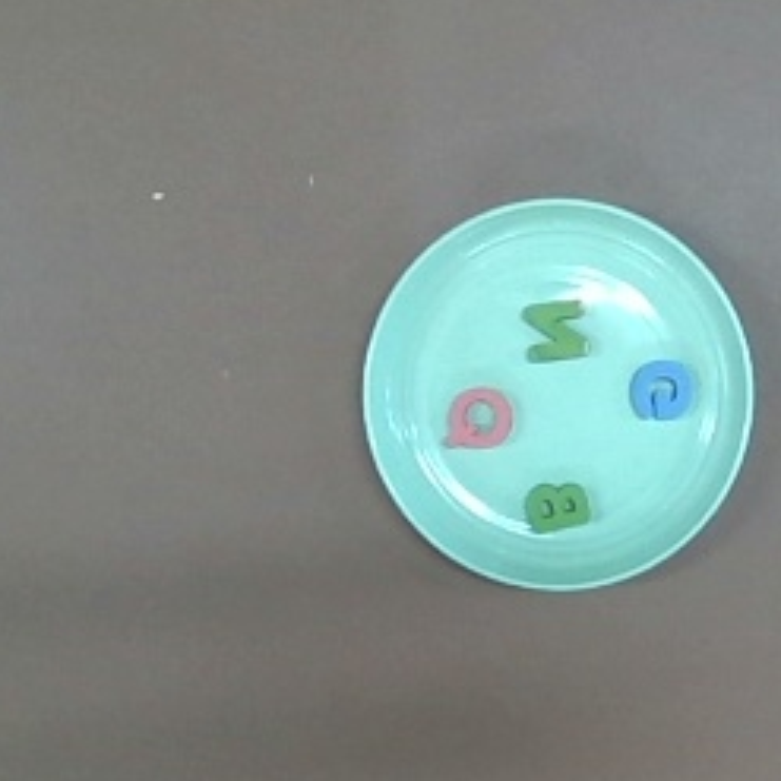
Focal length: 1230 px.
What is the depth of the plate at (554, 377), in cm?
62.3
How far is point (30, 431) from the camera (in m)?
0.661
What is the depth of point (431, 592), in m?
0.665
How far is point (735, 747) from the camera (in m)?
0.671
